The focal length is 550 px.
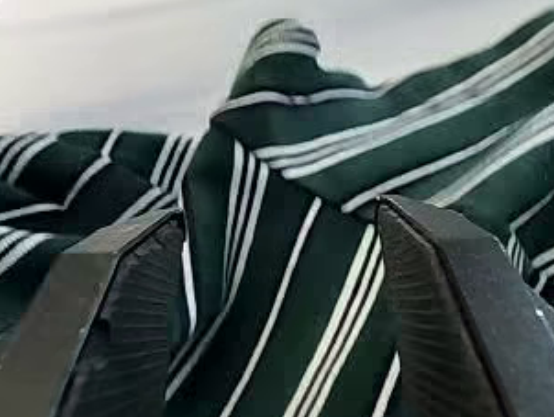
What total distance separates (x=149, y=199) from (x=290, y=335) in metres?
0.07

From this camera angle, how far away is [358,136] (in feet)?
0.59

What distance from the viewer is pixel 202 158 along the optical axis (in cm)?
17.8

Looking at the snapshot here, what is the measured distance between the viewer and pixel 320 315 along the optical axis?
148 mm

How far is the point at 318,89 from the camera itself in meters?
0.19

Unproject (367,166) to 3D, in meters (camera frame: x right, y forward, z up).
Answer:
(0.028, 0.171, 0.013)

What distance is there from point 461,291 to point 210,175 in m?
0.12

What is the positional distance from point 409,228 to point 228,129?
0.11 m

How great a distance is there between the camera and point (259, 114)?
7.16 inches

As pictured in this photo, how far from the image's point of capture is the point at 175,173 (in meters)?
0.19

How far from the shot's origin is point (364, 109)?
18.9cm

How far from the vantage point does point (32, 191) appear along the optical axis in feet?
0.59

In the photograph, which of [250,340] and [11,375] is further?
[250,340]

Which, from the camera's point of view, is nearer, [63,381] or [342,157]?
[63,381]

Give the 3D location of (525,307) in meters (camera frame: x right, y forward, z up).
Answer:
(0.028, 0.065, -0.011)

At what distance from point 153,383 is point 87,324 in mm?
20

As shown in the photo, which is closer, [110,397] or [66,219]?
[110,397]

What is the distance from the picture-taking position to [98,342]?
0.06m

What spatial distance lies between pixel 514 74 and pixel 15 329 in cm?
18.0

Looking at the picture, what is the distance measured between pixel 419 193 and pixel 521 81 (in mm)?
60

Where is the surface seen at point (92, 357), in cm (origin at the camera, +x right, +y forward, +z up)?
(-2.0, 6.1, -1.6)
